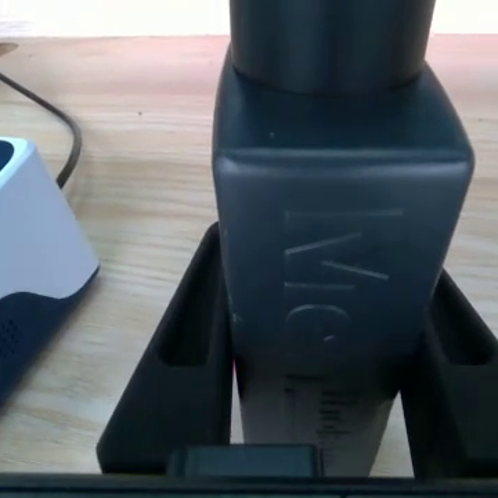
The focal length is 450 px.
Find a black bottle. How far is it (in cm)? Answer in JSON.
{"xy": [342, 152], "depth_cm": 5.7}
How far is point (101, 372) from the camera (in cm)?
16.2
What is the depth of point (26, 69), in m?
0.393
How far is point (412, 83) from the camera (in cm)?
6.6
